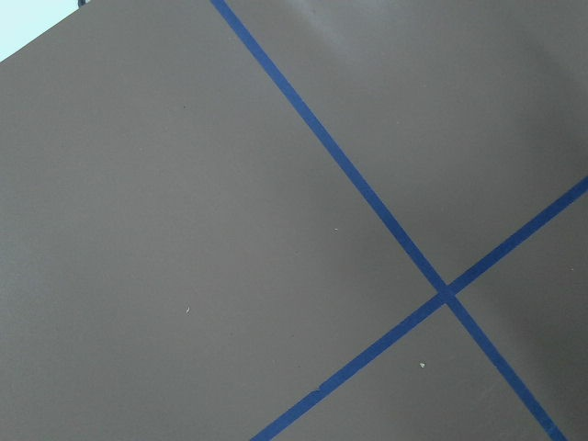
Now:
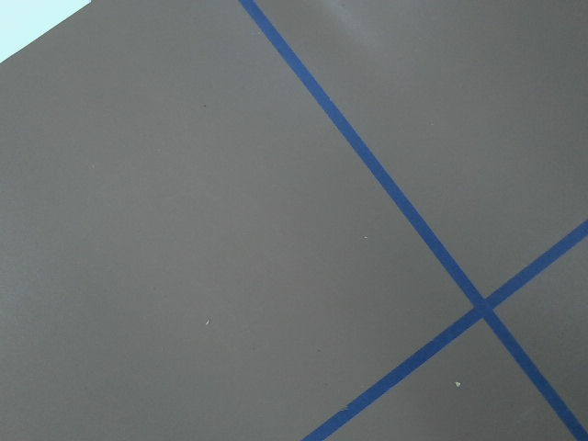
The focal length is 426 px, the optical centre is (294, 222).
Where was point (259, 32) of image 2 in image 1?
[235, 37]
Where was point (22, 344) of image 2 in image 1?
[13, 333]
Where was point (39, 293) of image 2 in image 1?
[30, 285]
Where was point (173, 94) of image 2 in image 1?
[154, 96]
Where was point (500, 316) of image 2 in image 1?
[461, 301]
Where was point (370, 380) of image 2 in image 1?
[341, 362]
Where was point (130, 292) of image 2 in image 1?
[115, 283]
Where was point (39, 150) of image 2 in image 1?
[28, 150]
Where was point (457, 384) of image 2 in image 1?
[422, 365]
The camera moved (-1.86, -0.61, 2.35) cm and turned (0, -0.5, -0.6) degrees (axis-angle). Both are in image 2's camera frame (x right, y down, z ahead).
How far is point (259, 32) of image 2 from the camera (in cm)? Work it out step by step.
In image 1: (235, 37)
Lens distortion: small
With the camera's turn undone = (235, 37) rotated by (0, 0.5, 0.6) degrees = (241, 37)
Disparity in x = 241 - 259 = -18 px
Pixels from centre = 241 - 294 = -53 px
Depth = (focal length * move right - pixels from centre * move ahead) / disparity = (426 * (-1.86) - (-53) * 2.35) / (-18) = (-792.36 - (-124.55)) / (-18) = -667.81 / (-18) = 37.1 cm
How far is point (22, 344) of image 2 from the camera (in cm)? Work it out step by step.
In image 1: (13, 333)
Lens distortion: small
With the camera's turn undone = (13, 333) rotated by (0, 0.5, 0.6) degrees = (17, 329)
Disparity in y = 329 - 344 = -15 px
Pixels from centre = 329 - 222 = 107 px
Depth = (focal length * move down - pixels from centre * move ahead) / disparity = (426 * (-0.61) - 107 * 2.35) / (-15) = (-259.86 - 251.45) / (-15) = -511.31 / (-15) = 34.1 cm
